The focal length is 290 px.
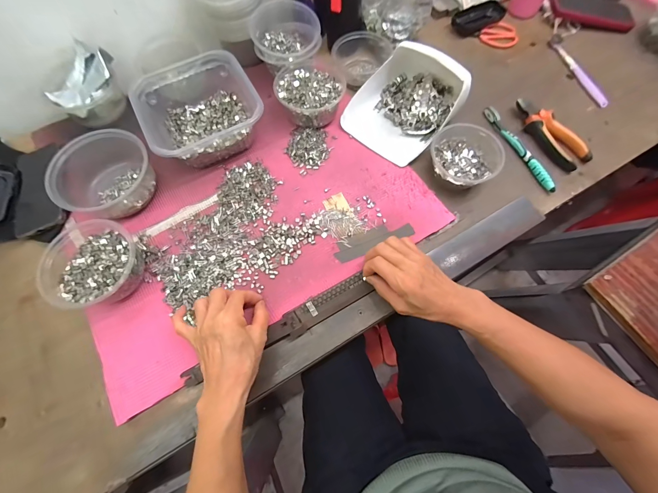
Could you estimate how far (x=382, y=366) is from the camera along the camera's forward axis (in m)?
1.039

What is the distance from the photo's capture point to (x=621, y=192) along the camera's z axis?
1250mm

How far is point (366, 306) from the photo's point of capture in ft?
1.347

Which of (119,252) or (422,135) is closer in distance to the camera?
(119,252)

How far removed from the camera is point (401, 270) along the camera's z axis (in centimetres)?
34.4

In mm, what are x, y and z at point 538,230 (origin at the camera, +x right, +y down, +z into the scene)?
(888, -69, 1227)

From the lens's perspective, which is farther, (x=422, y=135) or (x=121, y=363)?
(x=422, y=135)

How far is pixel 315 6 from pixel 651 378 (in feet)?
2.752

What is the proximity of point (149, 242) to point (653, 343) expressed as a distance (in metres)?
0.753

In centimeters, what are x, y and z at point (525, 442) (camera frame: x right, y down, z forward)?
(32.2, 32.2, 47.4)

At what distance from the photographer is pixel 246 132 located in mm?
457

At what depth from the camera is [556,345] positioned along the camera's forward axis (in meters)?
0.325

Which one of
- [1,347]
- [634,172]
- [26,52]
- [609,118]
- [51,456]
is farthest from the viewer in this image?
[634,172]

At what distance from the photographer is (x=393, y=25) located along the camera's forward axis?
53.8cm

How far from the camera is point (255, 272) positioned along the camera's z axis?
1.360 feet

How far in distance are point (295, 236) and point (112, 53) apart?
0.464 meters

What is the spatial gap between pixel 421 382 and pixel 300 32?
0.683 metres

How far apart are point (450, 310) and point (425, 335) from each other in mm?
239

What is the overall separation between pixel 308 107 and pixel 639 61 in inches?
27.00

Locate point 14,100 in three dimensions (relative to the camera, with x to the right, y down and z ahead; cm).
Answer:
(-53.3, -24.7, 49.0)

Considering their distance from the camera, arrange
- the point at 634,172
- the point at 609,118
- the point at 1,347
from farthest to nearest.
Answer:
the point at 634,172 → the point at 609,118 → the point at 1,347

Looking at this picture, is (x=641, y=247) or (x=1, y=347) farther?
(x=641, y=247)

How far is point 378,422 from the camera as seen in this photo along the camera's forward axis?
1.648 feet
